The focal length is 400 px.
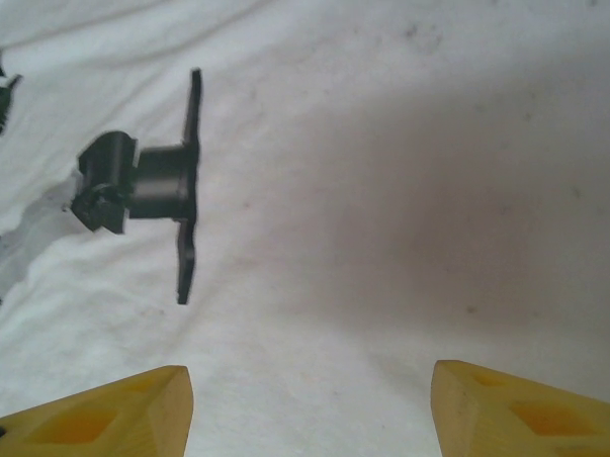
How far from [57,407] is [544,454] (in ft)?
0.258

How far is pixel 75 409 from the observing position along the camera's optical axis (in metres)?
0.070

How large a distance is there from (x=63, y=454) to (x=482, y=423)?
0.066 meters

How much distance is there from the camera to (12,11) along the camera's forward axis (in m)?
0.369

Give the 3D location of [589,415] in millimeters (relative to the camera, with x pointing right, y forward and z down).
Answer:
(46, 64, 30)

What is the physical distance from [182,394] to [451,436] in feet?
0.191

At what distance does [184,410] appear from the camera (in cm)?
8.9

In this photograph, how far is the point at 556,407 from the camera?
69mm

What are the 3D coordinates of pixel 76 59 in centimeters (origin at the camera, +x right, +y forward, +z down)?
(-18.1, 31.5, -13.4)

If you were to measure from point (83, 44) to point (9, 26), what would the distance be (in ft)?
0.376

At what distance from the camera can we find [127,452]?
0.063 m

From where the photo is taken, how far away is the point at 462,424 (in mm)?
75

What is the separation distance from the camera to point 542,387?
0.074m

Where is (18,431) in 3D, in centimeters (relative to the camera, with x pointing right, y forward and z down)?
(-4.6, 6.2, 3.3)

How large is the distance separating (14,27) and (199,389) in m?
0.376

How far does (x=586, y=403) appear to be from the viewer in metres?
0.068

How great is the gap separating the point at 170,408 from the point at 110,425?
0.017 m

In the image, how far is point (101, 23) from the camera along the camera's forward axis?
309 mm
